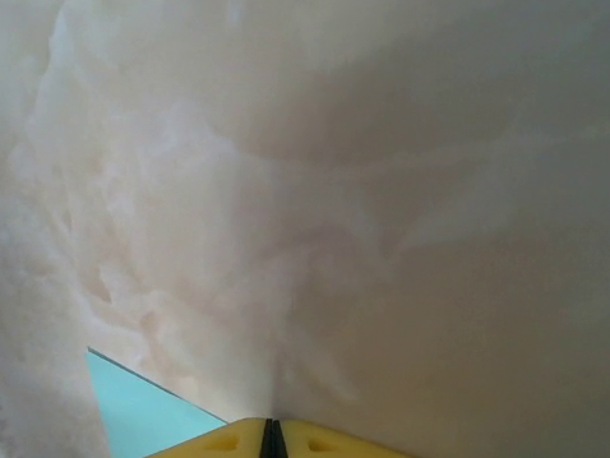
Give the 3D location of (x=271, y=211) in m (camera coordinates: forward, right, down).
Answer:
(0.077, -0.005, -0.003)

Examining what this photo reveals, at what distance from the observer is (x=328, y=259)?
73 millimetres

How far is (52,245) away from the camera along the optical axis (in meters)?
0.13

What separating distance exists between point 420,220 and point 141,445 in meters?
0.11

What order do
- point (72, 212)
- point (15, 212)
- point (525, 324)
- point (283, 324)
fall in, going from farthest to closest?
point (15, 212)
point (72, 212)
point (283, 324)
point (525, 324)

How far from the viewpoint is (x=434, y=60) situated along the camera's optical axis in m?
0.06

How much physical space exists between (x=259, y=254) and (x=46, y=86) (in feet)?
0.22

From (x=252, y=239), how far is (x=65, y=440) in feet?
0.47

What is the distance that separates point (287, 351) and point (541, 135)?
0.05m

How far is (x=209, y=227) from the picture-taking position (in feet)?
0.29

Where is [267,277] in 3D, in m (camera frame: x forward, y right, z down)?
(0.082, -0.006, 0.008)

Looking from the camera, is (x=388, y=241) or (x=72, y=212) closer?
(x=388, y=241)

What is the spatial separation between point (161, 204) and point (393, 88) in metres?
0.05

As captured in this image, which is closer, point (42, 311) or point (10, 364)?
point (42, 311)

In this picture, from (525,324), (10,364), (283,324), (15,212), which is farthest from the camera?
(10,364)

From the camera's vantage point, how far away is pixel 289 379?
0.09 m

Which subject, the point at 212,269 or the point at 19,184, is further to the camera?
the point at 19,184

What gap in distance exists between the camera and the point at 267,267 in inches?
3.20

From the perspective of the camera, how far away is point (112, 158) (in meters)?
0.10

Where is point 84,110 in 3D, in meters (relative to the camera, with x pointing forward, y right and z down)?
(0.102, -0.046, -0.025)

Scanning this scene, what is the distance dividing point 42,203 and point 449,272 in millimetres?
110

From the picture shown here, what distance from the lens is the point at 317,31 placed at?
63 mm

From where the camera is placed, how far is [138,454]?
136 mm
